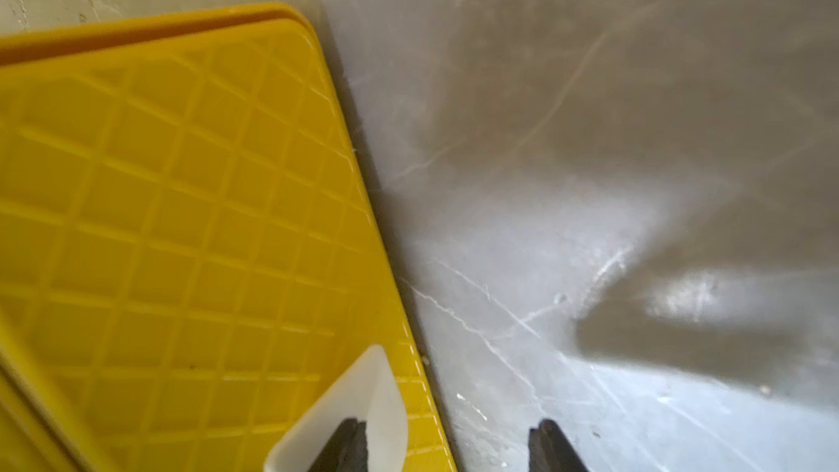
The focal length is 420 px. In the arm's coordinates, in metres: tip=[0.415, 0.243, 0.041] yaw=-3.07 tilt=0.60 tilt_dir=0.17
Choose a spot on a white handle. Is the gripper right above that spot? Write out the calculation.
White handle: pixel (380, 383)
Where the gripper would land: (500, 350)
Offset right in the picture ≈ -0.021 m
Offset up in the picture ≈ -0.001 m
Picture right, in the arm's axes = (cos(yaw), sin(yaw)) = (cos(-3.07), sin(-3.07)) = (-0.997, -0.072)
Picture up, in the arm's axes = (-sin(yaw), cos(yaw)) = (0.072, -0.997)
Move = offset right × picture right + offset up × picture up = -0.021 × (-0.997, -0.072) + (-0.001) × (0.072, -0.997) = (0.021, 0.003) m
Target = tip + move = (0.415, 0.243) + (0.021, 0.003) = (0.436, 0.246) m
Length of the move = √(0.021² + 0.003²) = 0.021 m
Lined up (within 0.02 m)? 0.021 ≥ 0.02, so no
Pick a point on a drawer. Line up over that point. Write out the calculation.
Drawer: pixel (155, 216)
Where the gripper would land: (500, 350)
Offset right in the picture ≈ -0.044 m
Offset up in the picture ≈ 0.052 m
Picture right, in the arm's axes = (cos(yaw), sin(yaw)) = (cos(-3.07), sin(-3.07)) = (-0.997, -0.072)
Picture up, in the arm's axes = (-sin(yaw), cos(yaw)) = (0.072, -0.997)
Move = offset right × picture right + offset up × picture up = -0.044 × (-0.997, -0.072) + 0.052 × (0.072, -0.997) = (0.048, -0.049) m
Target = tip + move = (0.415, 0.243) + (0.048, -0.049) = (0.463, 0.194) m
Length of the move = √(0.048² + (-0.049)²) = 0.069 m
Lined up before moving (within 0.02 m)? 0.069 ≥ 0.02, so no
